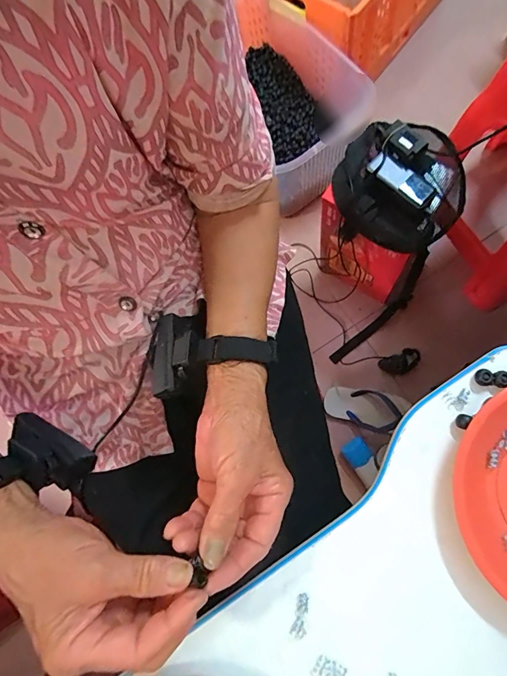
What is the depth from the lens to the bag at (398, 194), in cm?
74.8
